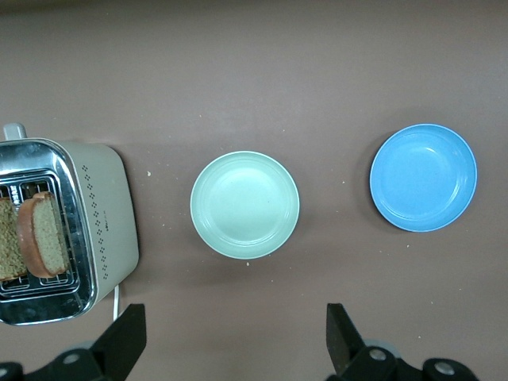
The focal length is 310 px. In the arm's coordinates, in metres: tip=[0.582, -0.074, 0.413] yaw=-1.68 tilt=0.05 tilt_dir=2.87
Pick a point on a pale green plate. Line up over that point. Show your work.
Pale green plate: pixel (244, 205)
Going straight down, the gripper lands at: (252, 197)
Error right in the picture ≈ -0.015 m
Error up in the picture ≈ -0.014 m
Picture right, in the arm's axes = (cos(yaw), sin(yaw)) = (cos(-1.68), sin(-1.68)) = (-0.109, -0.994)
Picture up, in the arm's axes = (-sin(yaw), cos(yaw)) = (0.994, -0.109)
Move = error right × picture right + error up × picture up = -0.015 × (-0.109, -0.994) + (-0.014) × (0.994, -0.109) = (-0.012, 0.016) m
Goal = tip + move = (0.582, -0.074) + (-0.012, 0.016) = (0.570, -0.058) m
Distance to move = √((-0.012)² + 0.016²) = 0.02000 m
Lined up before the move (within 0.02 m)? 0.02000 ≥ 0.02, so no
